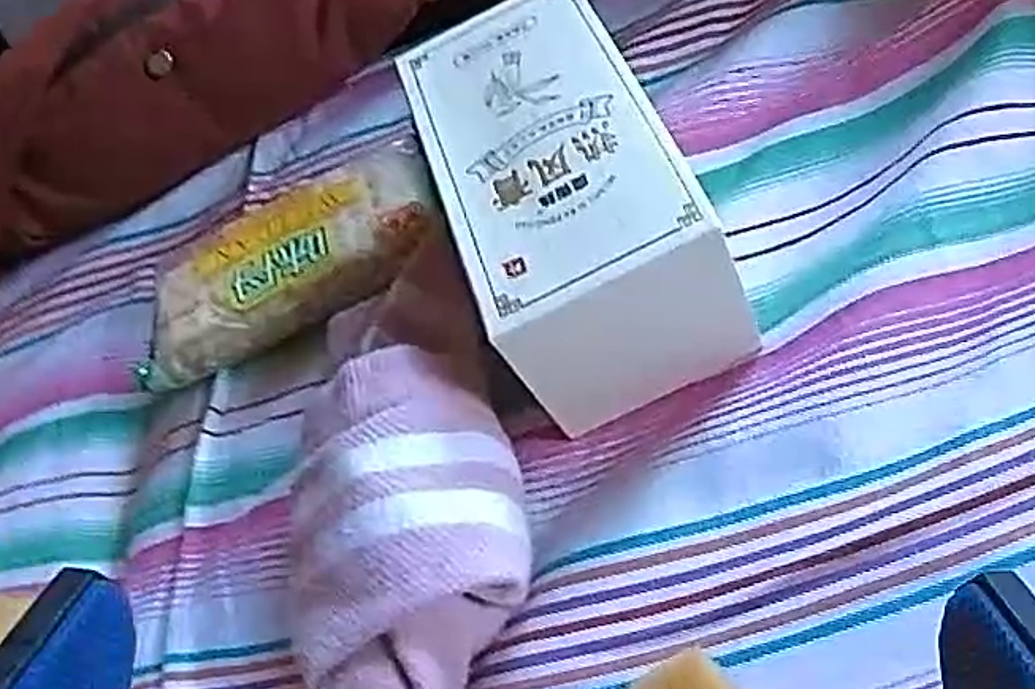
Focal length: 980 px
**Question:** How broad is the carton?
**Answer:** 2.0 inches

